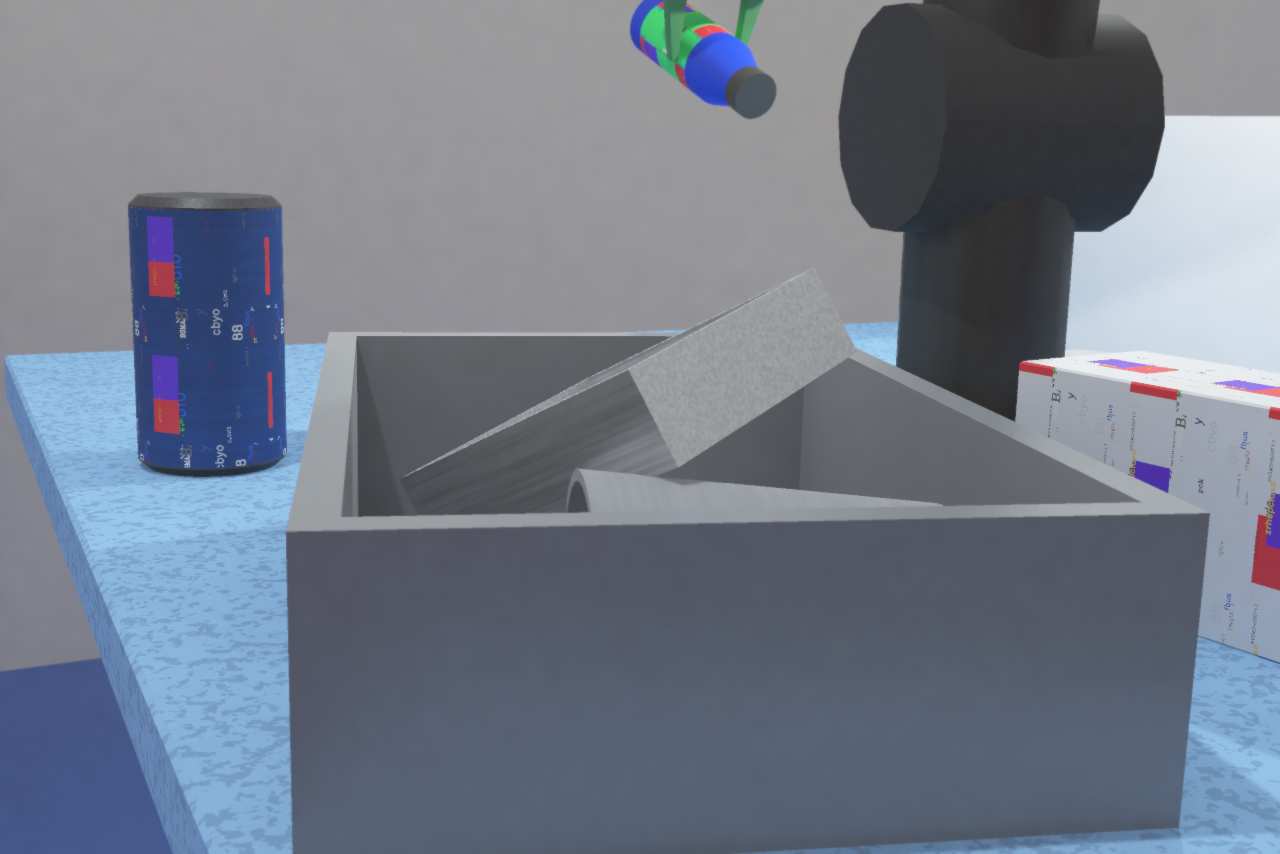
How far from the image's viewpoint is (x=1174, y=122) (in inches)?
41.32

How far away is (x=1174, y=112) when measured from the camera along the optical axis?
135.28 inches

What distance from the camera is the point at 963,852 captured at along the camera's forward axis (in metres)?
0.337

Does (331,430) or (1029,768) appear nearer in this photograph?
(1029,768)

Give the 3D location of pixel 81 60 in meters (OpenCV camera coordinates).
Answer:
(-0.993, -0.652, 2.706)

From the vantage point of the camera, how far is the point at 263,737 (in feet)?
1.281

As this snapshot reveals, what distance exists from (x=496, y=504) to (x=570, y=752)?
115 mm

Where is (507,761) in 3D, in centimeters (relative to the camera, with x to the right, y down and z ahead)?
(-2.8, 7.1, 32.1)

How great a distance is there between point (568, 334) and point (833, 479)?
11.9 cm

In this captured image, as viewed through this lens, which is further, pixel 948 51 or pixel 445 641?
pixel 948 51

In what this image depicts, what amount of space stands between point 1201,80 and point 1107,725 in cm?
333.2

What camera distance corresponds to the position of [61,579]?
2852mm

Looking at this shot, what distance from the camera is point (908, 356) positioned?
0.682 m

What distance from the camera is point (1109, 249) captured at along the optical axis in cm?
111.4

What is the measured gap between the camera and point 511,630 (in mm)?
315

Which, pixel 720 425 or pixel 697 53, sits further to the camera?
pixel 697 53

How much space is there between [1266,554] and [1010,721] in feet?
0.551
